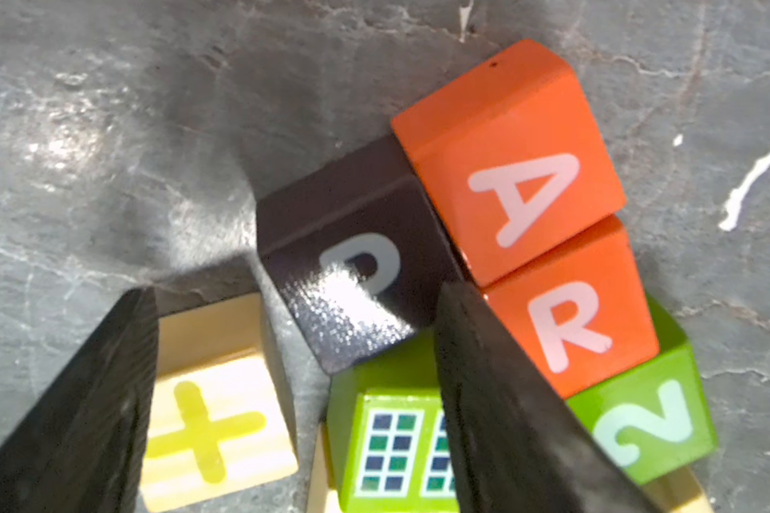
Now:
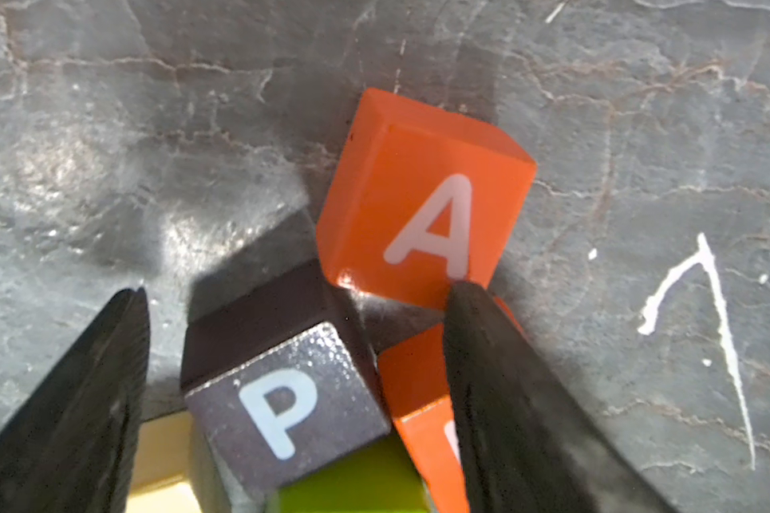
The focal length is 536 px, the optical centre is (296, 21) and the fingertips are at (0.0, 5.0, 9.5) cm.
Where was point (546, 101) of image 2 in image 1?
out of view
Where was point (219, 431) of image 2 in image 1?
[296, 299]
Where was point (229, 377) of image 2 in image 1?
[309, 242]
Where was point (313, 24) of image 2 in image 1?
out of view
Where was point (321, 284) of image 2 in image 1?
[400, 157]
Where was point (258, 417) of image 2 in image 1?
[338, 285]
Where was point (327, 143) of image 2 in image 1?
[409, 6]
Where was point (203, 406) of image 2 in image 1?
[281, 271]
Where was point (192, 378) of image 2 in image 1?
[269, 243]
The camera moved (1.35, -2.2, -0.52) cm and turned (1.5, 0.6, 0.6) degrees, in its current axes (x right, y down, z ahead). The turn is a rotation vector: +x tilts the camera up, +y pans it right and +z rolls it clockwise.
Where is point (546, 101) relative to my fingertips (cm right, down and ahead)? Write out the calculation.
Match in image 1: out of view, so can't triangulate
Depth: about 10.5 cm
Right of the camera = (x - centre x) * depth / focal length = (546 - 296) * 10.5 / 536 = 4.9 cm
Down from the camera = (y - centre y) * depth / focal length = (101 - 21) * 10.5 / 536 = 1.6 cm
Offset = (right, down, depth) - fingertips = (4.9, 1.6, 10.5) - (0.0, 5.0, 9.5) = (4.9, -3.4, 1.0) cm
Would closing now pinch that exact spot? no
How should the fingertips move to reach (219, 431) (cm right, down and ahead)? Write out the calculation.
Match in image 1: (296, 299)
Lens distortion: small
With the camera's turn undone = (296, 299) rotated by (-1.5, -0.6, -0.6) degrees = (293, 317)
Shift in y = 317 - 431 = -114 px
Pixels from centre = 317 - 21 = 296 px
Depth = (focal length * move down - pixels from centre * move ahead) / shift = (536 * (-2.2) - 296 * (-0.52)) / (-114) = (-1179.2 - (-153.92)) / (-114) = -1025.28 / (-114) = 9.0 cm
Right of the camera: about -1.3 cm
Down from the camera: about 6.5 cm
Offset = (right, down, depth) - fingertips = (-1.3, 6.5, 9.0) - (0.0, 5.0, 9.5) = (-1.3, 1.5, -0.5) cm
Would closing now pinch that exact spot? maybe
